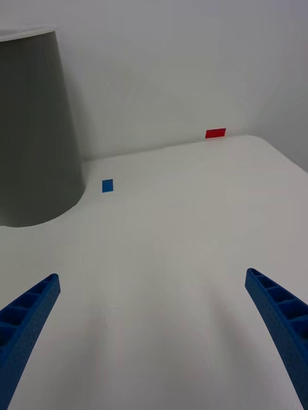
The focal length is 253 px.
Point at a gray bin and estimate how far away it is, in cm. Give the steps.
Location: (31, 127)
Edges: (42, 29), (42, 222)
Span in pixels = 222 - 29 = 193 px
Physical span ~ 24.5 cm
Distance from the camera = focal length * physical span / span in pixels = 253 * 24.5 / 193 = 32.1 cm
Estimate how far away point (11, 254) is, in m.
0.33
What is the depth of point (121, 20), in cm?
38.9
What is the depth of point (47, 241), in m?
0.34
